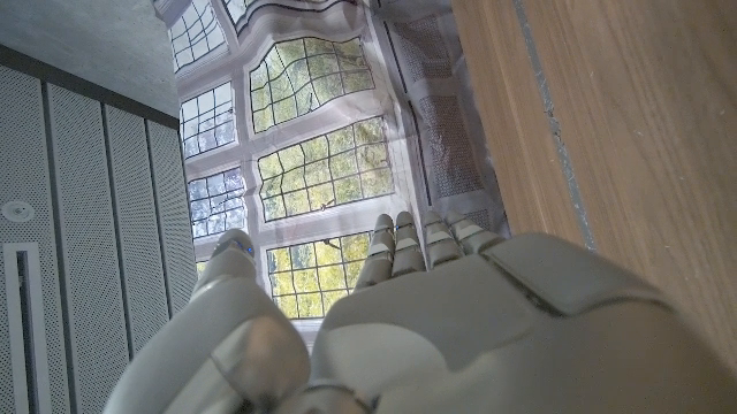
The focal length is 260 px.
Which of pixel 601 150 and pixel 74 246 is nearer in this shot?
pixel 601 150

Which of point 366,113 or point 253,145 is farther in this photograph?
point 253,145

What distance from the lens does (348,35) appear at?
63.7 cm

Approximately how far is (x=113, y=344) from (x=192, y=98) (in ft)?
3.32

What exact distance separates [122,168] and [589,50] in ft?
5.66

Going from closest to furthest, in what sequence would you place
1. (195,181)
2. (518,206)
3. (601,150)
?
1. (601,150)
2. (518,206)
3. (195,181)

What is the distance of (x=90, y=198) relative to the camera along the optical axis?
110.9 centimetres

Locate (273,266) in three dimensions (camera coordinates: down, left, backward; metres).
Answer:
(0.119, 0.222, -0.635)

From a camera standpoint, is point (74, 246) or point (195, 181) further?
point (74, 246)

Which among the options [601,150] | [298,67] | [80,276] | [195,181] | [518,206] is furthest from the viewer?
[80,276]

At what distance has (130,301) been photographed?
115.3 cm

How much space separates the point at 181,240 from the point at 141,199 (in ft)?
0.89

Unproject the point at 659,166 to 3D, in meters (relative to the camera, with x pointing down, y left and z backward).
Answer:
(-0.032, -0.214, -0.185)

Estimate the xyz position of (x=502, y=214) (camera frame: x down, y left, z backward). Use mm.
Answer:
(1, -298, -546)

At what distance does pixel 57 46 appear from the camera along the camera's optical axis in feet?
3.38

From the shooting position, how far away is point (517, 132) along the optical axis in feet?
1.32

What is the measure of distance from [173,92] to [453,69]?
59.88 inches

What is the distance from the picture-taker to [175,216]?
1450 millimetres

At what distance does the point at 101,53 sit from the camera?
1.09 meters

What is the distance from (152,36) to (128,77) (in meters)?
0.33

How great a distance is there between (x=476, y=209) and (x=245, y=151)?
0.59 m

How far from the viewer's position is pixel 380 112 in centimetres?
55.6

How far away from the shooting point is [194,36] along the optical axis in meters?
0.79
